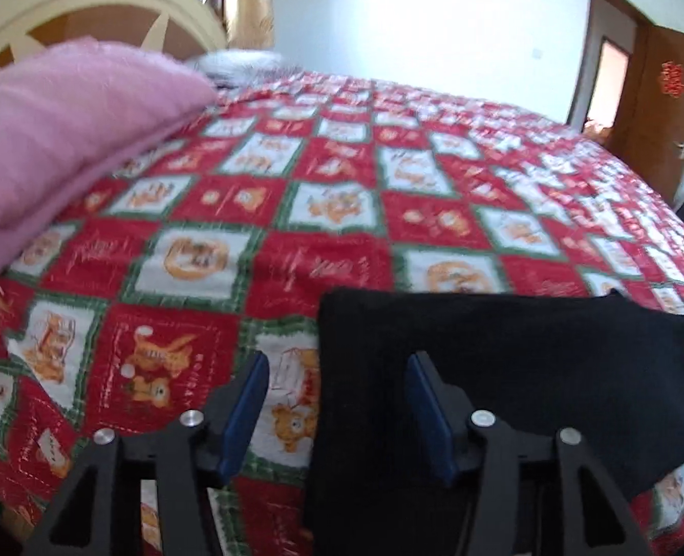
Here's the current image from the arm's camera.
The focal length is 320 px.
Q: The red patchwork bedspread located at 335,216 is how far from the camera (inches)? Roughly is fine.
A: Approximately 10 in
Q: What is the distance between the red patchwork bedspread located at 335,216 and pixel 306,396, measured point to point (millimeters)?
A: Approximately 163 mm
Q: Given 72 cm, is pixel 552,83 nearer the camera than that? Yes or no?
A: No
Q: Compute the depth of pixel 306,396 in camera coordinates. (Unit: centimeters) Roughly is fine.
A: Approximately 15 cm
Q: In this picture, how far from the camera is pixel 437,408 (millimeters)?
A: Approximately 82 mm
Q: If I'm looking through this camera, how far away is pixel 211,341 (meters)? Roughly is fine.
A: Approximately 0.16 m
